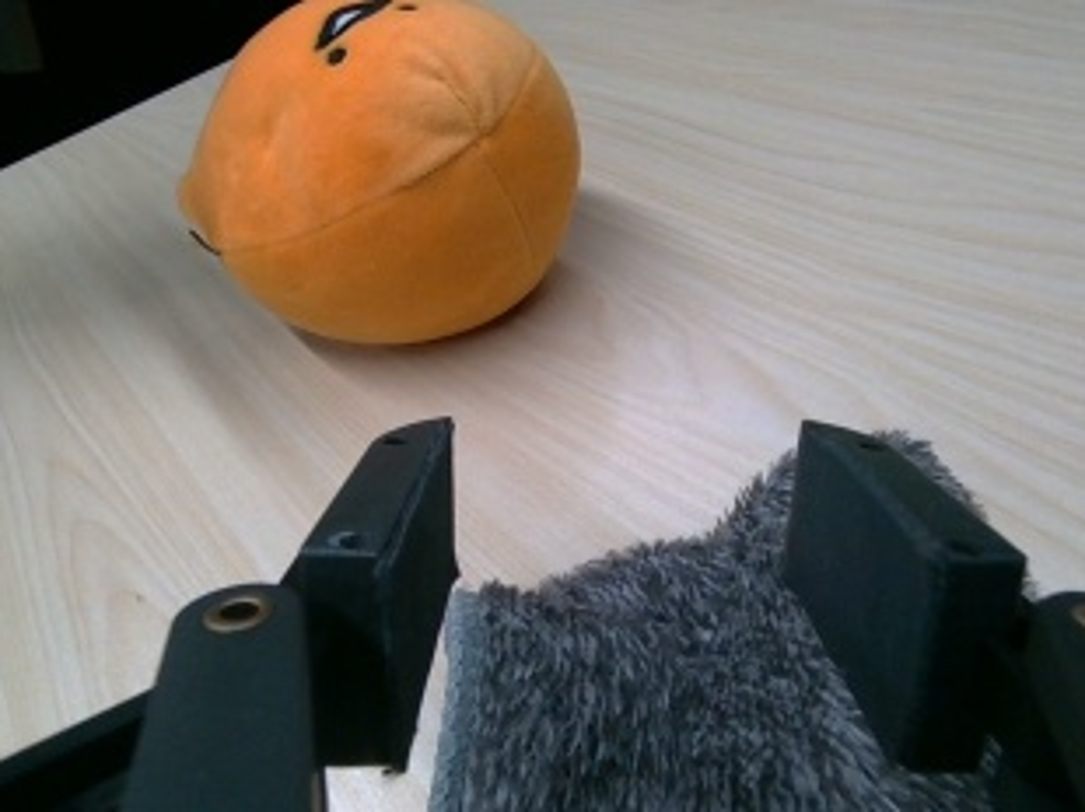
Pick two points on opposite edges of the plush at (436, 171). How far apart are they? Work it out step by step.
Actual size ≈ 12.4 cm
Edge pixels: (190, 171), (579, 171)
Size in the image = 579 − 190 = 389 px
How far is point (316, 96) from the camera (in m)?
0.212
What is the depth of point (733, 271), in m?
0.272
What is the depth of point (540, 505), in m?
0.216
